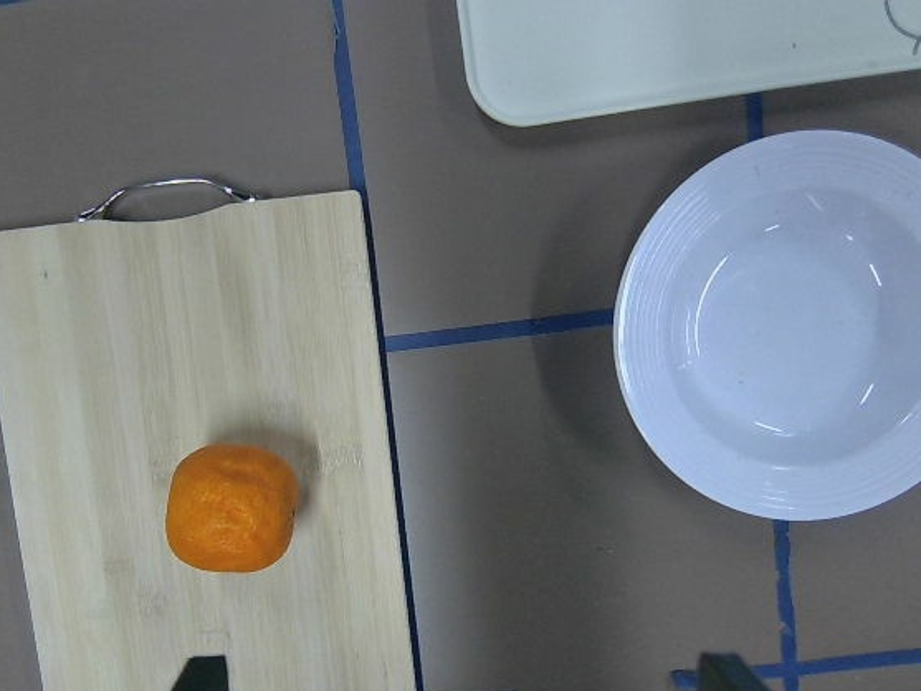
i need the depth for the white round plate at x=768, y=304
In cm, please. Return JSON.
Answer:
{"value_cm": 46.4}
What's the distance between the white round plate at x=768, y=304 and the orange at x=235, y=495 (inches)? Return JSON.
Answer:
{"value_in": 13.2}
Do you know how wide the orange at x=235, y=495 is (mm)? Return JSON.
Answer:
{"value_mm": 68}
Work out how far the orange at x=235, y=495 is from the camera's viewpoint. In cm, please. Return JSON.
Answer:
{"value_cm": 41.6}
